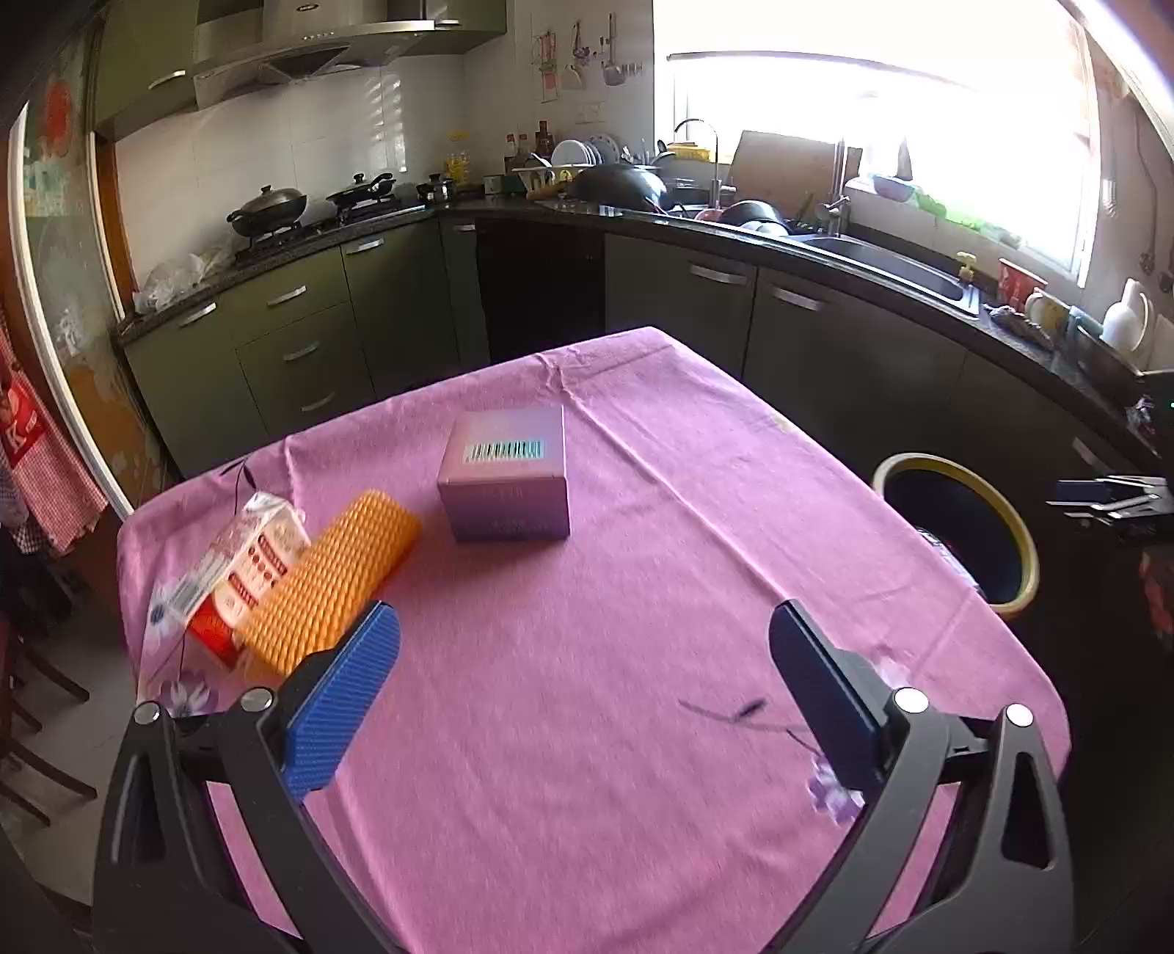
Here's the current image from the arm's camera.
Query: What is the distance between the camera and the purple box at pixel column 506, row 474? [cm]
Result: It's about 26cm away.
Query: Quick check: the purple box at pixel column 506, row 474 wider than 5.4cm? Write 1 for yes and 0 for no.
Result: 1
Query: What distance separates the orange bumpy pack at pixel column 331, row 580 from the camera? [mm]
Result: Looks like 233mm.
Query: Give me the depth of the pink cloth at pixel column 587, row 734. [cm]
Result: The depth is 19cm.
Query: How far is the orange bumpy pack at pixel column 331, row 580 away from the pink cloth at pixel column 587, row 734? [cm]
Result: It comes to 17cm.
